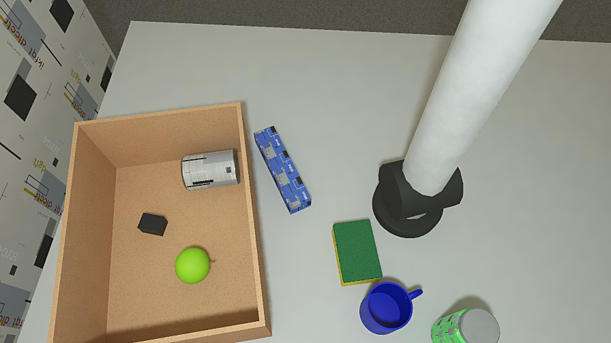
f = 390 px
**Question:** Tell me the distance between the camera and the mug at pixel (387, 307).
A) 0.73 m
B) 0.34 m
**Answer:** A

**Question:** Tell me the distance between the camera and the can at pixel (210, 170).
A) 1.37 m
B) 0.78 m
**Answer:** B

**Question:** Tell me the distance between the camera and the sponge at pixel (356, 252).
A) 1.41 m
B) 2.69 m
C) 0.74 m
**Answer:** C

